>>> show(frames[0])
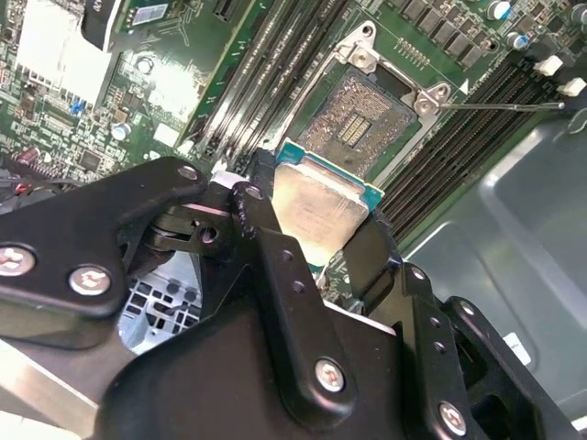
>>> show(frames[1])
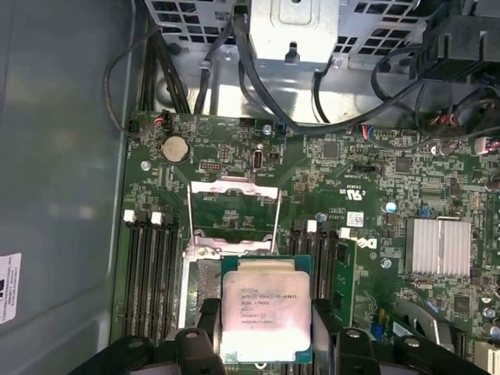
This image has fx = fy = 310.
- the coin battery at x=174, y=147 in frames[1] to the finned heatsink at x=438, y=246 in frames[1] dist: 8.4 in
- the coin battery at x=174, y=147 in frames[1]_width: 0.9 in
